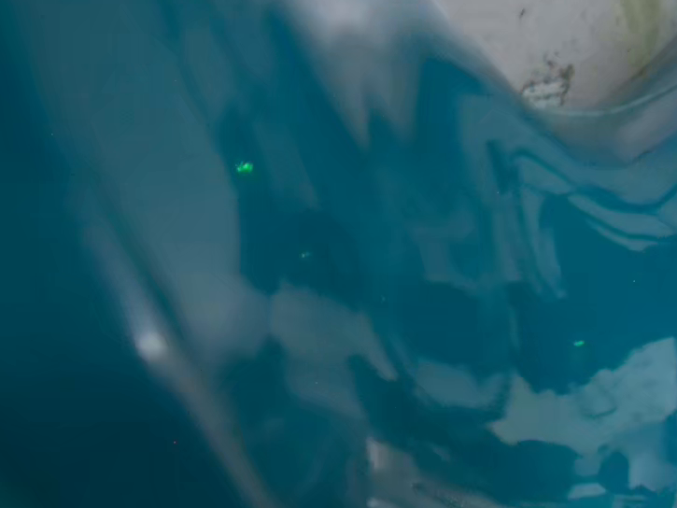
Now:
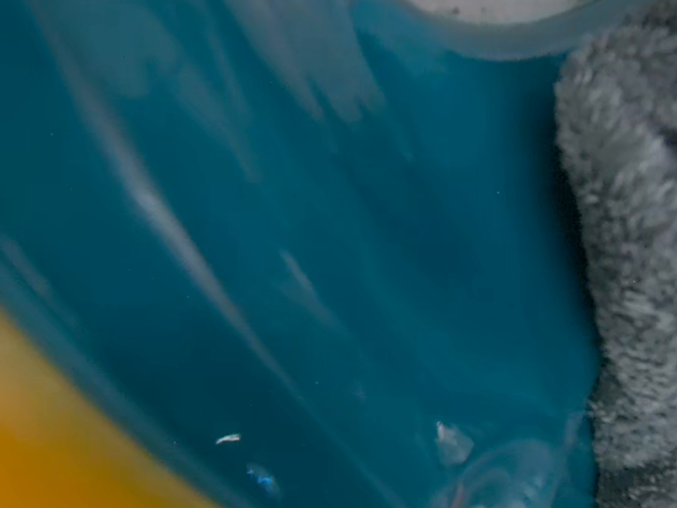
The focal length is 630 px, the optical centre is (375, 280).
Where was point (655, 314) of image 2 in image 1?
moved
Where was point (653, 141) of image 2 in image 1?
moved
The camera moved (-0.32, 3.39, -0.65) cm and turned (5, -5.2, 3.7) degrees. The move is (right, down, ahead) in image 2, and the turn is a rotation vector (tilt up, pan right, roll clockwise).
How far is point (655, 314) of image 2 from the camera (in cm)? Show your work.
In image 1: it moved, so can't triangulate
Depth ≈ 10.0 cm
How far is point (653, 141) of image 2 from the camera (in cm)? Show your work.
In image 1: it moved, so can't triangulate
Depth ≈ 9.0 cm
